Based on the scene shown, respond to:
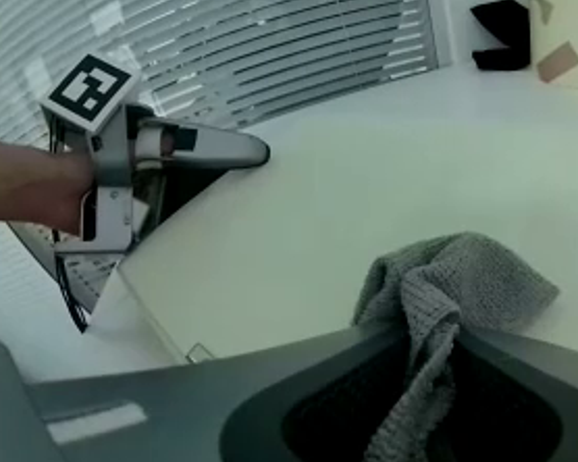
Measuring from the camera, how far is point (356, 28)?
1.595 feet

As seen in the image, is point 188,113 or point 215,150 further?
point 188,113

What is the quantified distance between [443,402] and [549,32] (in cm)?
43.8

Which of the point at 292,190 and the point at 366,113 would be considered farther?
the point at 366,113

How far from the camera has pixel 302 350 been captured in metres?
0.092

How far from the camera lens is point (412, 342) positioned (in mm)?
97

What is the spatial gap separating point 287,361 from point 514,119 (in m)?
0.344

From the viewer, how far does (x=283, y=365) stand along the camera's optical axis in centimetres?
8.5

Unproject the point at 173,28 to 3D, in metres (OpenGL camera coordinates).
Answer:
(-0.226, 0.330, -0.513)

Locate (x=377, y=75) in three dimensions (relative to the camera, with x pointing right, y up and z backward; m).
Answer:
(0.149, 0.291, -0.534)

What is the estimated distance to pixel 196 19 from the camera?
0.502m

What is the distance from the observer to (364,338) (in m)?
0.096

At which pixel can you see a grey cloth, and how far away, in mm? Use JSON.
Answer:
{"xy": [452, 279], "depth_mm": 101}

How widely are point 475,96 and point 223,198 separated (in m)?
0.343

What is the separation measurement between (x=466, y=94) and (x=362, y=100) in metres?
0.176

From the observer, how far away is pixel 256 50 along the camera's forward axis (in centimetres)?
53.1

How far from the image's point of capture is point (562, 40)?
0.781ft

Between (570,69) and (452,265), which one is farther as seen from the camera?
(570,69)
